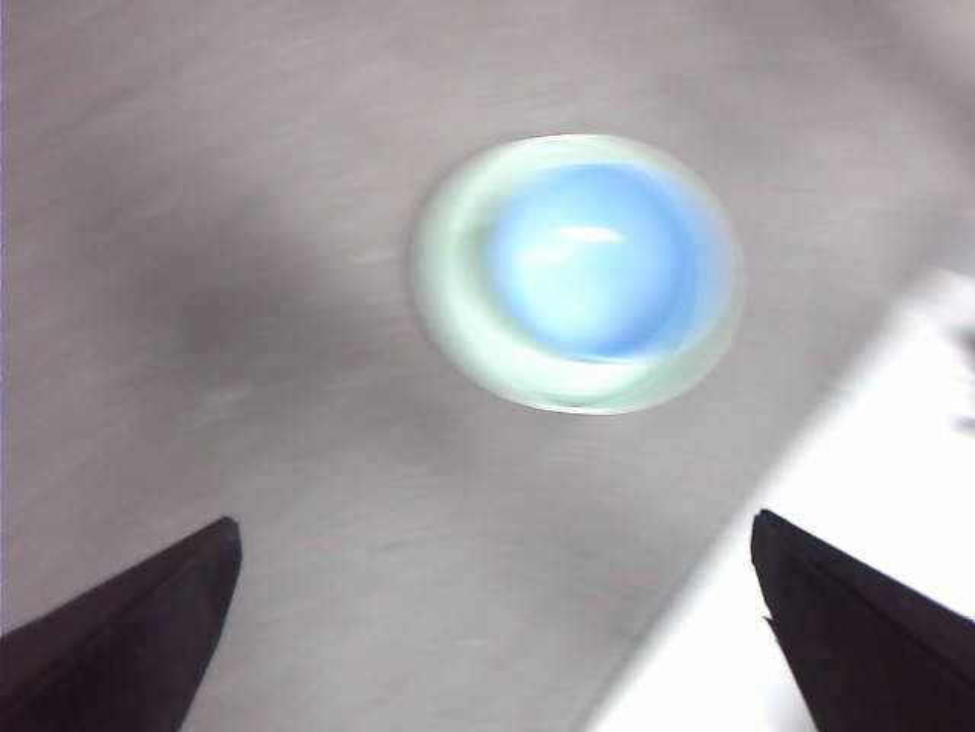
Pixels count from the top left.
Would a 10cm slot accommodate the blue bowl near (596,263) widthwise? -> No.
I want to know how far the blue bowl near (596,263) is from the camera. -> About 49cm.
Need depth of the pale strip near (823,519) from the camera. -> About 46cm.
